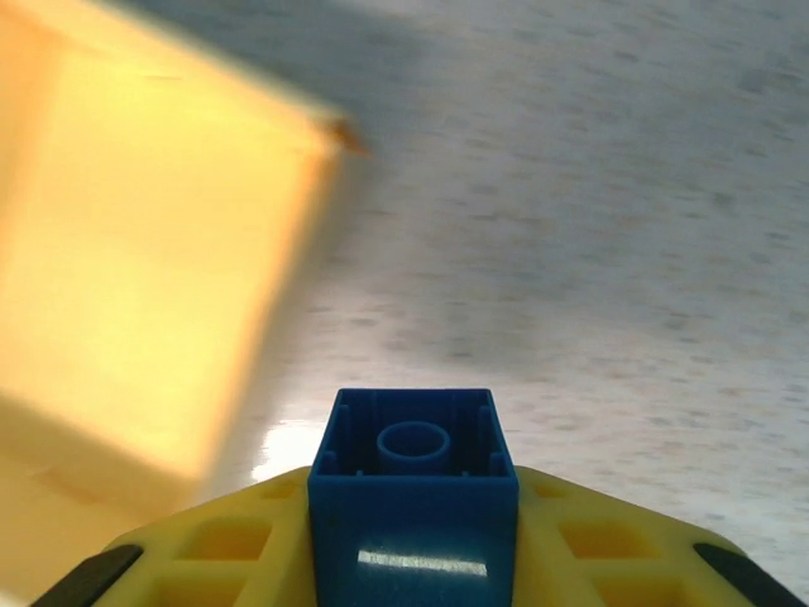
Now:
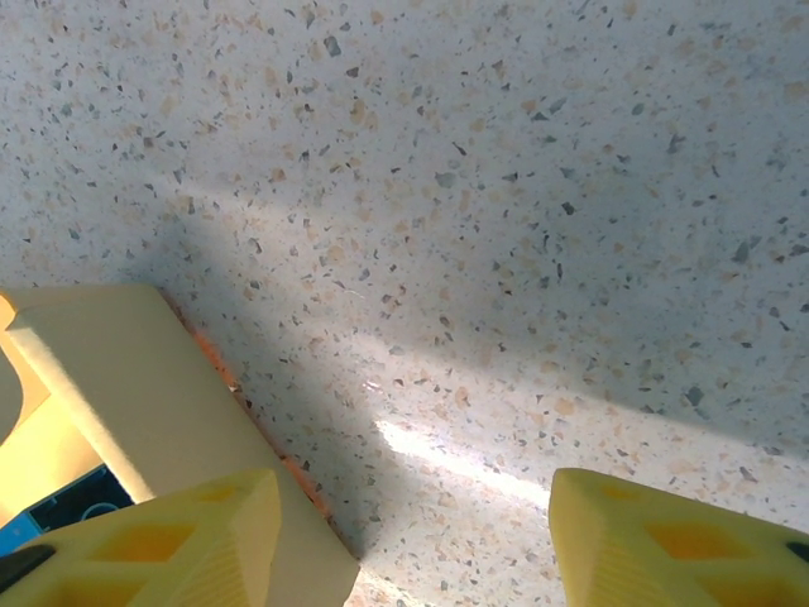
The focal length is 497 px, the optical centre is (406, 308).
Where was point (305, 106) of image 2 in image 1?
out of view
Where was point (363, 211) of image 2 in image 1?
[459, 69]
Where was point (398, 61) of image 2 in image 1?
out of view
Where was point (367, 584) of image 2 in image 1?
hidden
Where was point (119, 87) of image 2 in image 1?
out of view
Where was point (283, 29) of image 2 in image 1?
out of view
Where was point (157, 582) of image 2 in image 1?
on the gripper
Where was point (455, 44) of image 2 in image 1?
out of view
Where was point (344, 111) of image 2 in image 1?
out of view
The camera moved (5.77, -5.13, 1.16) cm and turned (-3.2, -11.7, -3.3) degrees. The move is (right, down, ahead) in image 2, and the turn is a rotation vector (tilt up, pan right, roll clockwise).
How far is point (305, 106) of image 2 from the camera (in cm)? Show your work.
In image 1: out of view, so can't triangulate
Estimated depth ≈ 11.8 cm
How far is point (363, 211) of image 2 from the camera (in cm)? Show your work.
In image 1: (459, 69)
Lens distortion: small
Corrected for the turn = (459, 69) rotated by (3.2, 11.7, 3.3) degrees = (585, 28)
Parallax in x = 585 - 363 = 222 px
Pixels from centre = 585 - 406 = 179 px
Depth = (focal length × move right - pixels from centre × move ahead) / parallax = (497 × 5.77 - 179 × 1.16) / 222 = (2867.69 - 207.64) / 222 = 2660.05 / 222 = 12.0 cm
